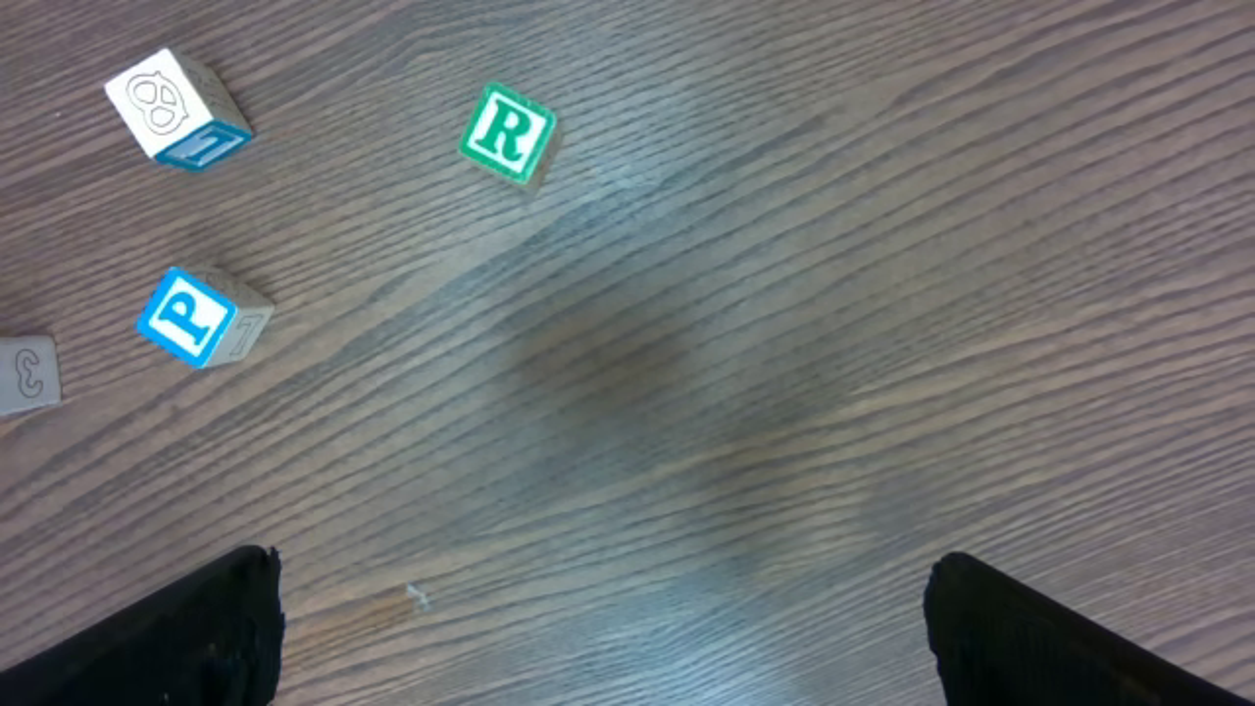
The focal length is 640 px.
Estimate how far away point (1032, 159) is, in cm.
27.4
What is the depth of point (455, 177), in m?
0.27
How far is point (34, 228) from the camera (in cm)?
26.8
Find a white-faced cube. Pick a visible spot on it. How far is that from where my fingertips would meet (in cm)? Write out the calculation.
Where the fingertips would meet: pixel (620, 583), depth ≈ 9.5 cm
White-faced cube: pixel (167, 95), depth ≈ 23.2 cm
Ahead = object depth - fingertip depth = 23.2 - 9.5 = 13.7 cm
Right of the fingertips ≈ -16.7 cm
Down from the fingertips ≈ -12.9 cm
Total distance = √(ahead² + right² + down²) = √(13.7² + (-16.7)² + (-12.9)²) = 25.2 cm
